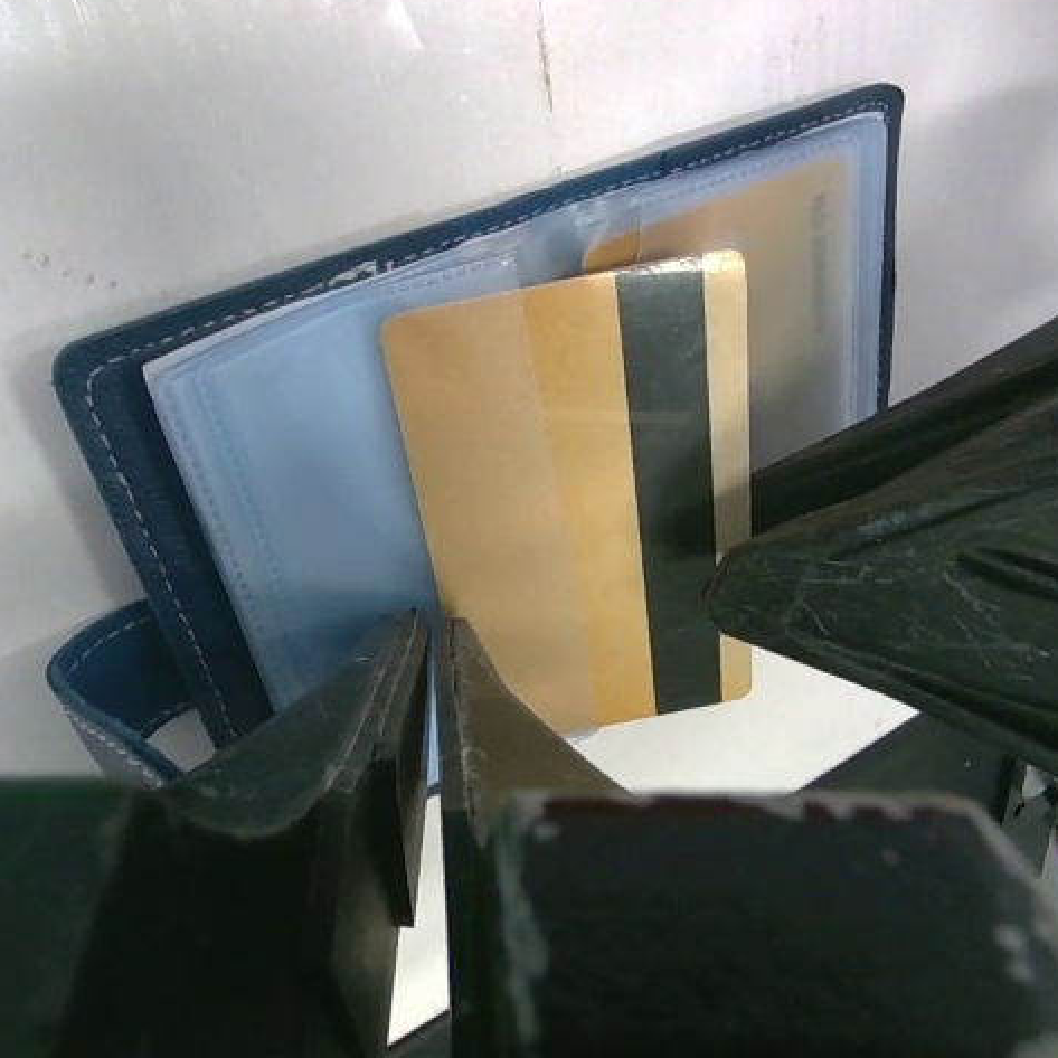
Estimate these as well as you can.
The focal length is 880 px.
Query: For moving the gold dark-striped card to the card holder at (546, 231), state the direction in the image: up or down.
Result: Up.
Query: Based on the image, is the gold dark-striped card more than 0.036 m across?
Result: Yes.
